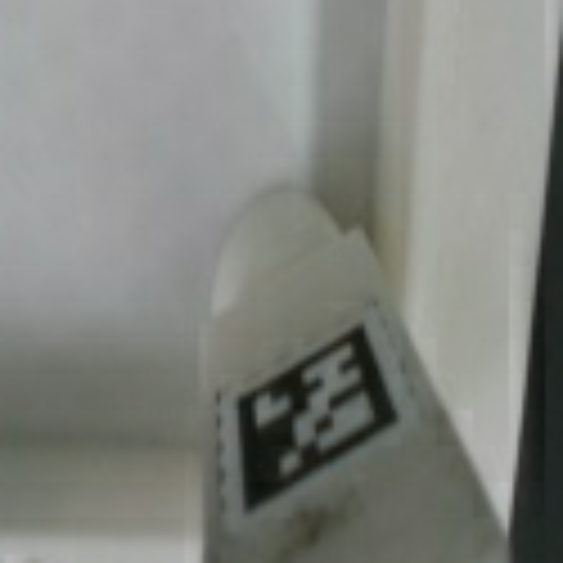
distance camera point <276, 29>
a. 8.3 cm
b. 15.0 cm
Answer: b. 15.0 cm
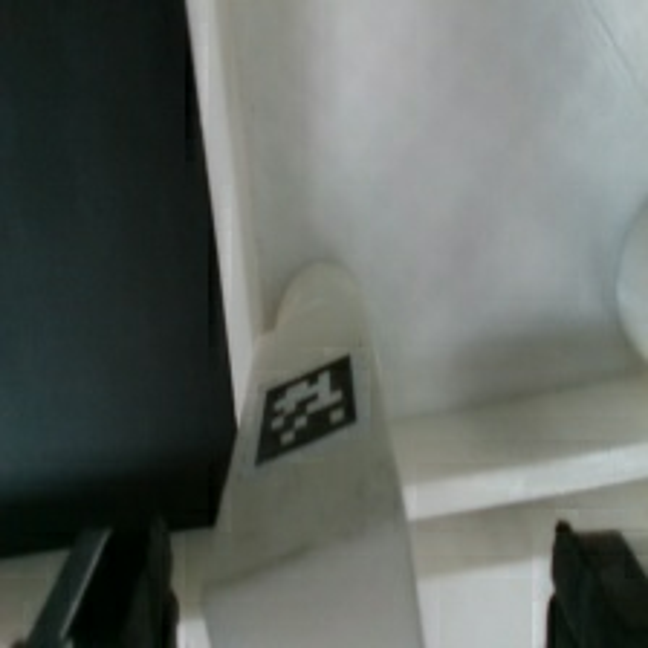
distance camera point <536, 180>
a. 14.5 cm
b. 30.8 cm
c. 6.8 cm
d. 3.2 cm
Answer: a. 14.5 cm
